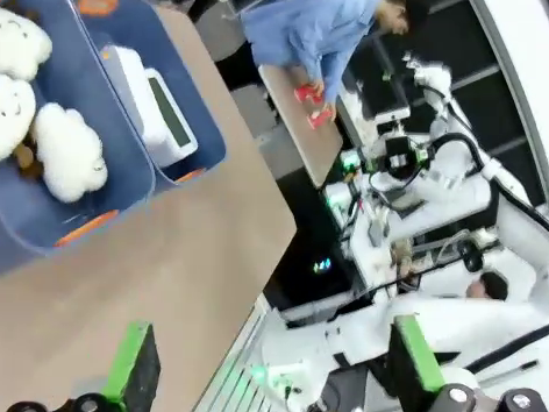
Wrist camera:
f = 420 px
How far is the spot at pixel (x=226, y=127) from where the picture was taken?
34.9 inches or so.
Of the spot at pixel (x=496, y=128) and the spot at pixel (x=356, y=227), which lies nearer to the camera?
Going with the spot at pixel (x=356, y=227).
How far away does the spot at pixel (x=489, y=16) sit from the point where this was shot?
Looks like 144.5 inches.
